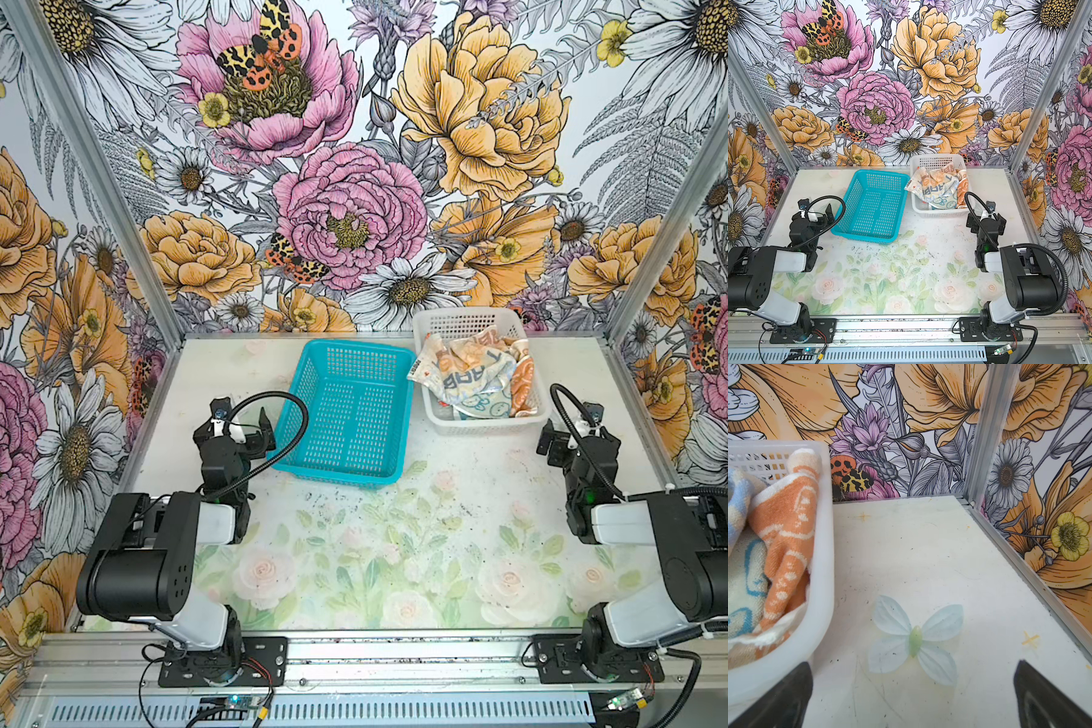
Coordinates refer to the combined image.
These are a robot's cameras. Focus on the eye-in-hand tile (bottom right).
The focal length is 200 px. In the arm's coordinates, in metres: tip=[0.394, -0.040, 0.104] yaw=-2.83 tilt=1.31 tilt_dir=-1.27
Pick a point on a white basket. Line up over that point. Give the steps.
White basket: pixel (823, 553)
Spot straight below the gripper: (905, 727)
Offset right in the picture ≈ -0.066 m
Offset up in the picture ≈ 0.080 m
Picture right, in the arm's axes = (cos(yaw), sin(yaw)) = (cos(-2.83), sin(-2.83)) = (-0.952, -0.307)
Picture up, in the arm's axes = (-sin(yaw), cos(yaw)) = (0.307, -0.952)
Move = offset right * picture right + offset up * picture up = -0.066 * (-0.952, -0.307) + 0.080 * (0.307, -0.952) = (0.087, -0.056) m
Goal = tip + move = (0.394, -0.040) + (0.087, -0.056) = (0.481, -0.096) m
Distance to move = sqrt(0.087^2 + (-0.056)^2) = 0.103 m
Lined up already (within 0.02 m)? 0.103 >= 0.02, so no
